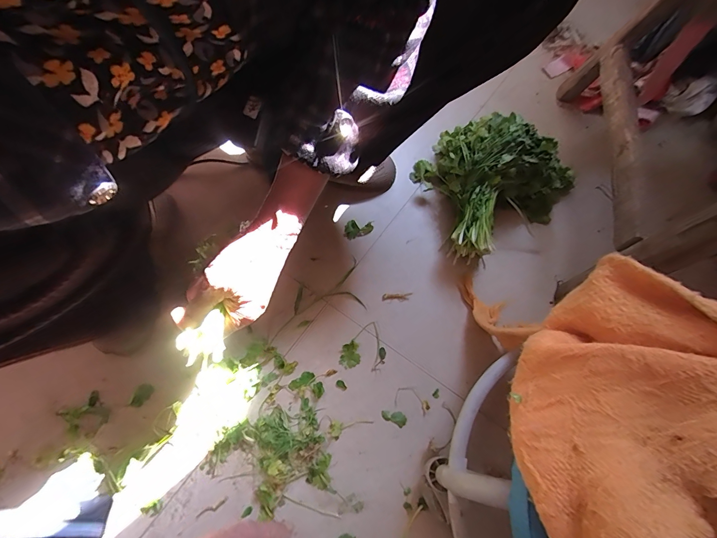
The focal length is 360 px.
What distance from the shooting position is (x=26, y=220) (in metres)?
0.160

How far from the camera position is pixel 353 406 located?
439 mm

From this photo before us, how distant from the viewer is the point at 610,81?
518 mm

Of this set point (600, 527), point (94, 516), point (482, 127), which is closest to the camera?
point (600, 527)

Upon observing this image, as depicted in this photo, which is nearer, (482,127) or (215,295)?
(215,295)

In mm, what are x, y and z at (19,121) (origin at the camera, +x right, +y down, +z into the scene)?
(-127, -55, 136)

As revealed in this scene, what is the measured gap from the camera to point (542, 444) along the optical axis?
0.224 metres

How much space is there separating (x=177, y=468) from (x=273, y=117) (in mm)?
380

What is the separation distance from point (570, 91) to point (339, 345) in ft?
2.058

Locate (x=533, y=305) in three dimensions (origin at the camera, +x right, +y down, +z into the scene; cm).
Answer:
(24.8, 5.1, 51.8)

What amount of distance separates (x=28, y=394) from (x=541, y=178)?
2.346ft

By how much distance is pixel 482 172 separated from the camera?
1.609 feet

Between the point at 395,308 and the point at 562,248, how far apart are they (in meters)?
0.266

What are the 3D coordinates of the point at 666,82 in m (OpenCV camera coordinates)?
(0.564, -0.341, 0.666)

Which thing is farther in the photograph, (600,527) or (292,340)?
(292,340)

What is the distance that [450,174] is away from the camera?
1.788 feet

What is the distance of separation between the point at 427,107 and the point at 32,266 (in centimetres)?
38.4

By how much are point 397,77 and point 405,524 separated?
17.23 inches

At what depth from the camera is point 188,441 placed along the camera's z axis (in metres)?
0.410

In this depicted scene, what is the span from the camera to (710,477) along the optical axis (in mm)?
187

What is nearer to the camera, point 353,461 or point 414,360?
point 353,461

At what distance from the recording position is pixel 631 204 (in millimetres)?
432

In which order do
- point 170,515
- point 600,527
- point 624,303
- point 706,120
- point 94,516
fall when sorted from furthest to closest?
point 706,120, point 170,515, point 94,516, point 624,303, point 600,527
